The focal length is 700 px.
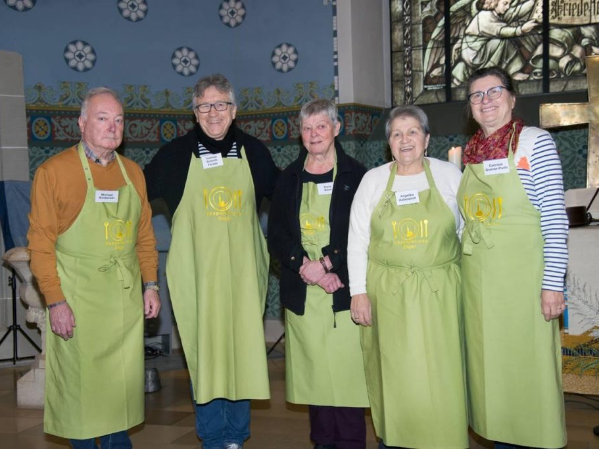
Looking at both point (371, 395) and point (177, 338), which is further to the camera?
point (177, 338)

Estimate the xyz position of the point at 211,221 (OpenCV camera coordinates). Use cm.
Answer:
(-41, -2, 319)

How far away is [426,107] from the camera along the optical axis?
20.4ft

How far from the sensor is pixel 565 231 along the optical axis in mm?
2676

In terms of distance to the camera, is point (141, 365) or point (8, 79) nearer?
point (141, 365)

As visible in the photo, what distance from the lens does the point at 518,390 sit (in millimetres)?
2739

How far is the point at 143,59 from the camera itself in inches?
246

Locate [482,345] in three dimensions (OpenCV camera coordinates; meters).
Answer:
(0.73, 0.48, 2.78)

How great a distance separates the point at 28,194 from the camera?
5.74 meters

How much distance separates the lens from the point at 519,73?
5940 mm

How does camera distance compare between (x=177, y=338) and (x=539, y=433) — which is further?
(x=177, y=338)

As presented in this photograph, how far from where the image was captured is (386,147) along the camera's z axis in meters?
6.10

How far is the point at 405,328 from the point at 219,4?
179 inches

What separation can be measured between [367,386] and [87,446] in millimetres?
1233

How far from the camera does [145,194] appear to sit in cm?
312

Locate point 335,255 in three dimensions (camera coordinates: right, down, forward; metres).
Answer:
(0.16, 0.14, 3.11)

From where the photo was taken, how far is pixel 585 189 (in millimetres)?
4545

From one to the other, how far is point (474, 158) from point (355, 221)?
1.83 feet

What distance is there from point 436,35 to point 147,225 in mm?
4048

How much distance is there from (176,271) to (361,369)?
3.16 ft

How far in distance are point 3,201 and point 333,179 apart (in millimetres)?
3512
